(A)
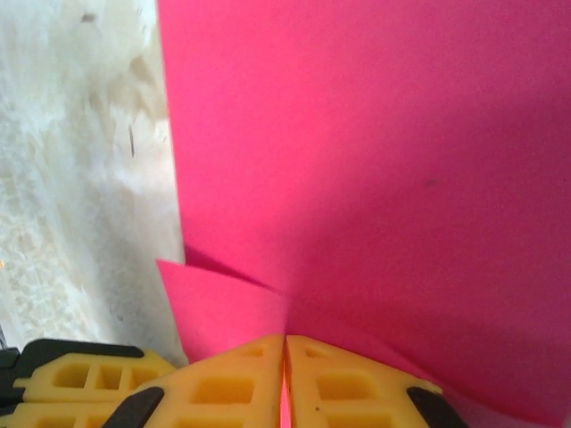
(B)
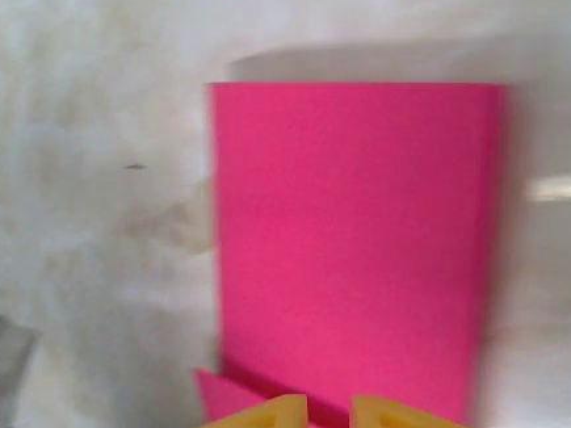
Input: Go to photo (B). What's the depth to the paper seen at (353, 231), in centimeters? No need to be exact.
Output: About 14 centimeters.
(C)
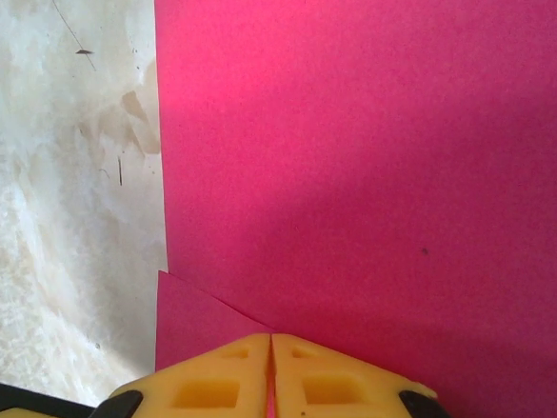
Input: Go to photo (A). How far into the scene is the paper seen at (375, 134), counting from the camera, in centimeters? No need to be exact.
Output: About 6 centimeters.
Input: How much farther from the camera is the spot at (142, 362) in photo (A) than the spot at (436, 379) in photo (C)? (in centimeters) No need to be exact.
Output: 6 centimeters.
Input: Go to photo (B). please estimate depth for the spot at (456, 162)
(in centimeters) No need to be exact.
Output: About 12 centimeters.
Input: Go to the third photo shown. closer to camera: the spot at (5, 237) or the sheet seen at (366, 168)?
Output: The sheet seen at (366, 168).
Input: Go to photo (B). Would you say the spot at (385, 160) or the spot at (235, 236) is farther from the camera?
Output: The spot at (235, 236).
